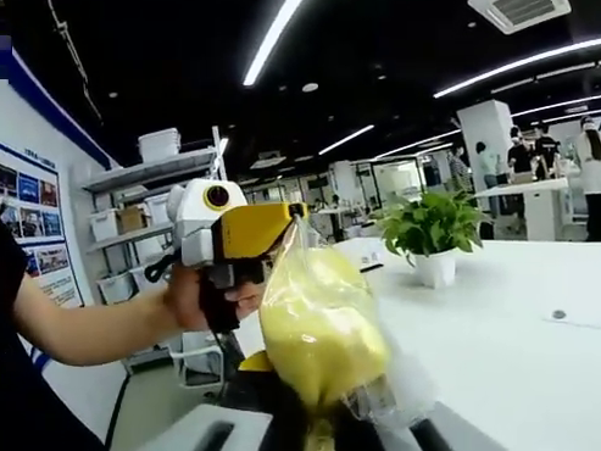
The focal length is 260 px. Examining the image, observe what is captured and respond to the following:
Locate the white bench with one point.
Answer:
(562, 369)

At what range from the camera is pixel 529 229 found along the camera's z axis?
2097mm

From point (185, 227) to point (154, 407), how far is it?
1.999m

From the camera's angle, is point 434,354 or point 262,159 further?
point 262,159

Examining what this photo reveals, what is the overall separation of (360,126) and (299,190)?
1930 millimetres

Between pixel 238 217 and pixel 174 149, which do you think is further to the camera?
pixel 174 149

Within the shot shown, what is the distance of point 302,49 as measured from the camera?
94.94 inches

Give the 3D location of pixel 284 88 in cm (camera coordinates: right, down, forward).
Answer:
(-25.4, -194.8, 328.3)

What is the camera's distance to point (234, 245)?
0.463 feet

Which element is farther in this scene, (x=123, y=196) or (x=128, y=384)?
(x=123, y=196)

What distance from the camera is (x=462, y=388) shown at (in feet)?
1.039

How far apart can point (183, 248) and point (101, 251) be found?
9.312 ft

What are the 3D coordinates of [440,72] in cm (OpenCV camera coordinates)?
(212.3, -241.6, 303.7)

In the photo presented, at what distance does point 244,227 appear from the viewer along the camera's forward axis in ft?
0.451

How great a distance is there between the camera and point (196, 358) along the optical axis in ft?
3.683

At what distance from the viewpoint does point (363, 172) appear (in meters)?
5.306

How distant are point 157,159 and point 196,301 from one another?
92.93 inches

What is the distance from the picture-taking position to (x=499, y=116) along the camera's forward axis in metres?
3.804
